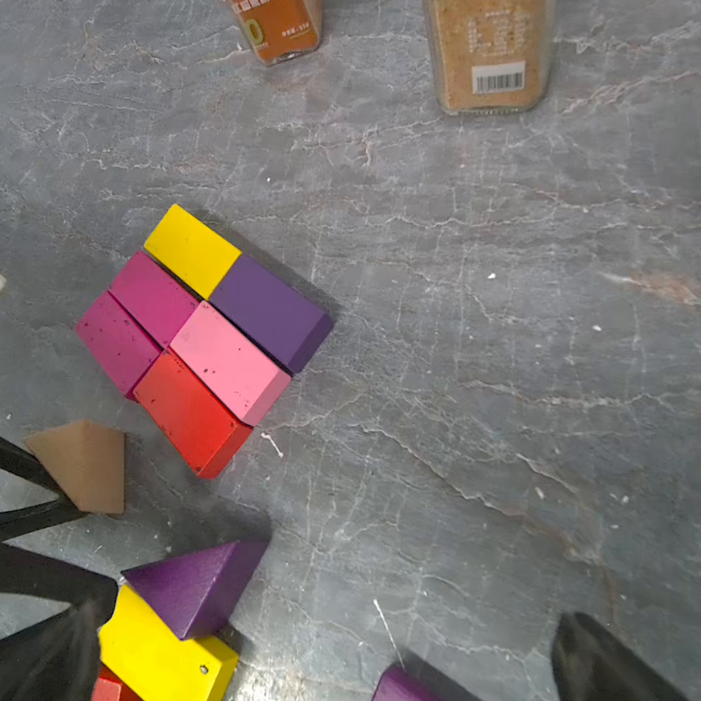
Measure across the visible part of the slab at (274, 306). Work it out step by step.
True size ≈ 3.0 cm
Opposite edges: (251, 339), (290, 286)
Size in pixels = √((290 − 251)² + (339 − 286)²) = 66 px
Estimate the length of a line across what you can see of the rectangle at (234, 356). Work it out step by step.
True size ≈ 2.9 cm
Opposite edges: (207, 387), (249, 340)
Size in pixels = √((249 − 207)² + (387 − 340)²) = 63 px
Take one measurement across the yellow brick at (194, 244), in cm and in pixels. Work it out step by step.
True size ≈ 2.9 cm
Opposite edges: (174, 273), (207, 227)
Size in pixels = √((207 − 174)² + (273 − 227)²) = 57 px
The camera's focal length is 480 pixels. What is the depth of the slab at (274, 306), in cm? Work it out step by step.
Distance from the camera = focal length × true size / size in pixels = 480 × 3.0 / 66 = 21.8 cm
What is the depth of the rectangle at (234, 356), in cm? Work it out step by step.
Distance from the camera = focal length × true size / size in pixels = 480 × 2.9 / 63 = 22.1 cm
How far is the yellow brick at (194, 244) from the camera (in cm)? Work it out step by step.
Distance from the camera = focal length × true size / size in pixels = 480 × 2.9 / 57 = 24.4 cm
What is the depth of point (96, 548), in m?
0.244
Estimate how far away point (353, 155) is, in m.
0.258
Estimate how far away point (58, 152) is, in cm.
35.1
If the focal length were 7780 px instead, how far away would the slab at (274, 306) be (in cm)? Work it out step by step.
Distance from the camera = focal length × true size / size in pixels = 7780 × 3.0 / 66 = 353.6 cm
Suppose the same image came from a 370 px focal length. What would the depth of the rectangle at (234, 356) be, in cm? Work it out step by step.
Distance from the camera = focal length × true size / size in pixels = 370 × 2.9 / 63 = 17.0 cm
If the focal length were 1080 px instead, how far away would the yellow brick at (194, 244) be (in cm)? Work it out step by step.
Distance from the camera = focal length × true size / size in pixels = 1080 × 2.9 / 57 = 54.9 cm
